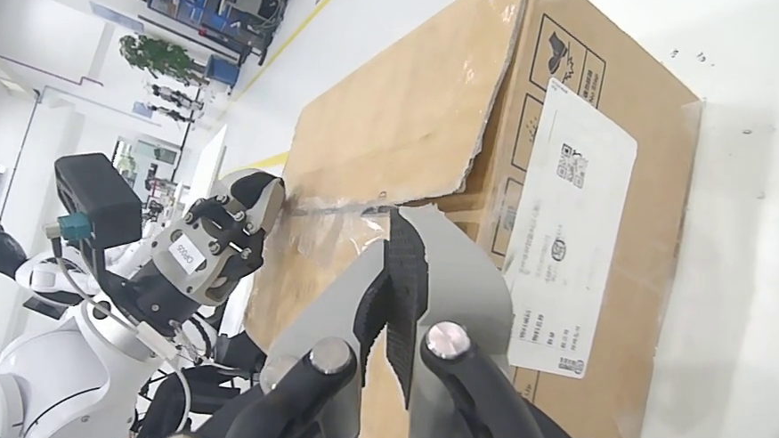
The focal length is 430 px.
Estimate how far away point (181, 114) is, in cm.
640.6
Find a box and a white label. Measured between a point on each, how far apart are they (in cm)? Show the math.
Box: at (440, 120), depth ≈ 19.9 cm
White label: at (563, 244), depth ≈ 19.5 cm
Difference across the image ≈ 8.1 cm
Depth difference = 19.9 - 19.5 = 0.4 cm
Distance = √(difference across the image² + depth difference²) = √(8.1² + 0.4²) = 8.1 cm
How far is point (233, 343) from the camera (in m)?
2.213
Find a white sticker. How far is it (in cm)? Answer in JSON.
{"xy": [182, 250], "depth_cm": 34.3}
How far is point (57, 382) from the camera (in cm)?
31.2
